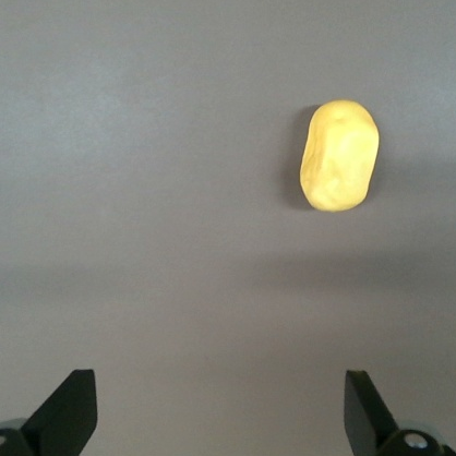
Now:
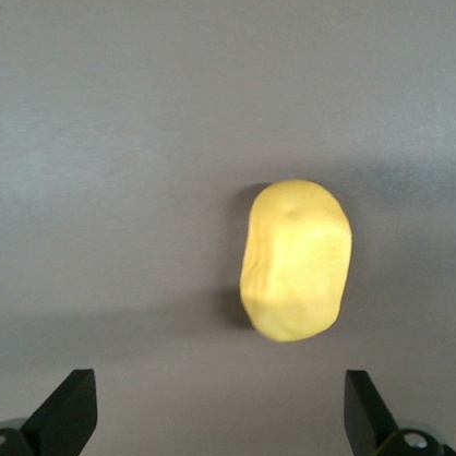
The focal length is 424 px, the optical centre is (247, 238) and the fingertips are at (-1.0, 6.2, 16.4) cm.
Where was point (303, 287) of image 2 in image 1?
[344, 170]
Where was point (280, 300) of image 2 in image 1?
[328, 178]
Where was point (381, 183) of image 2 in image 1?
[403, 109]
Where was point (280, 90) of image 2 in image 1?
[336, 37]
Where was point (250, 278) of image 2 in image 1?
[308, 165]
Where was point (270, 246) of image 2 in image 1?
[323, 141]
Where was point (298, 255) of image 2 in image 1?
[342, 148]
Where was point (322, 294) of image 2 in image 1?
[357, 175]
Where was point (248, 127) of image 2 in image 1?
[311, 63]
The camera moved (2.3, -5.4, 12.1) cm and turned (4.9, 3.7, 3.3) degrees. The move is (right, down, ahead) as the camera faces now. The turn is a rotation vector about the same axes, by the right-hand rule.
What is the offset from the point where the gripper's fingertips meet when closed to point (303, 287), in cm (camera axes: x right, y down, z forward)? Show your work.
In image 1: (344, 170)
Lens distortion: small
Without the rotation = (344, 170) rotated by (-4.9, -3.7, -3.3) degrees = (312, 203)
Parallax in y = 203 - 287 = -84 px
Pixels from centre = 203 - 238 = -35 px
Depth = (focal length × move down - pixels from centre × move ahead) / parallax = (424 × (-5.4) - (-35) × 12.1) / (-84) = (-2289.6 - (-423.5)) / (-84) = -1866.1 / (-84) = 22.2 cm
Right of the camera = (x - centre x) × depth / focal length = (303 - 247) × 22.2 / 424 = 2.9 cm
Down from the camera = (y - centre y) × depth / focal length = (287 - 238) × 22.2 / 424 = 2.6 cm
From the fingertips = (right, down, depth) - fingertips = (2.9, 2.6, 22.2) - (-1.0, 6.2, 16.4) = (3.9, -3.6, 5.8) cm
Is that point where the fingertips would close? no
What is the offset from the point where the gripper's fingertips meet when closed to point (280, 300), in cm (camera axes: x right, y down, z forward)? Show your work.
In image 1: (328, 178)
Lens distortion: small
Without the rotation = (328, 178) rotated by (-4.9, -3.7, -3.3) degrees = (297, 211)
Parallax in y = 211 - 300 = -89 px
Pixels from centre = 211 - 238 = -27 px
Depth = (focal length × move down - pixels from centre × move ahead) / parallax = (424 × (-5.4) - (-27) × 12.1) / (-89) = (-2289.6 - (-326.7)) / (-89) = -1962.9 / (-89) = 22.1 cm
Right of the camera = (x - centre x) × depth / focal length = (280 - 247) × 22.1 / 424 = 1.7 cm
Down from the camera = (y - centre y) × depth / focal length = (300 - 238) × 22.1 / 424 = 3.2 cm
From the fingertips = (right, down, depth) - fingertips = (1.7, 3.2, 22.1) - (-1.0, 6.2, 16.4) = (2.7, -3.0, 5.7) cm
Is that point where the fingertips would close? no
